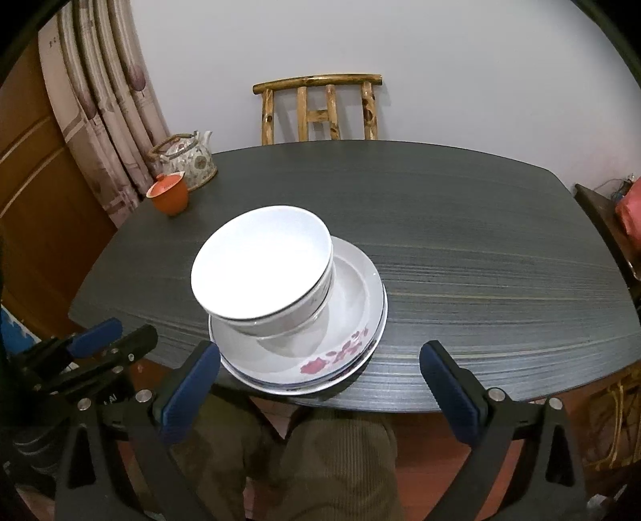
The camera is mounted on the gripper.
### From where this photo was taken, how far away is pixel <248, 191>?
42 cm

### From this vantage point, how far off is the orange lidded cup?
37 cm

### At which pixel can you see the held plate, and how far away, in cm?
not found

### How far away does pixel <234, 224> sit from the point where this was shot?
19 cm

